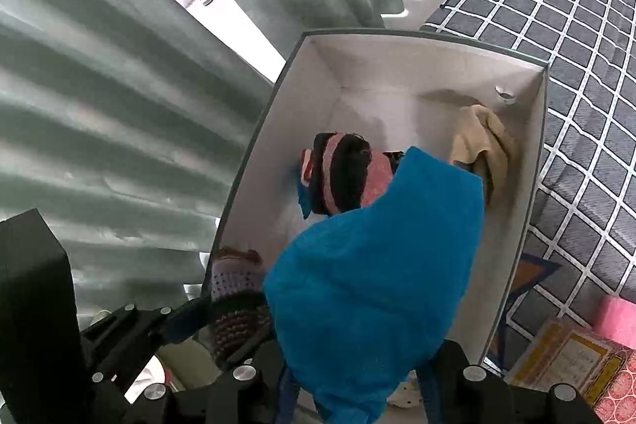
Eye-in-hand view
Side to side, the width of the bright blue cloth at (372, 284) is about 5.3 cm.
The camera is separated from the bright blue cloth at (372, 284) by 8.2 cm.
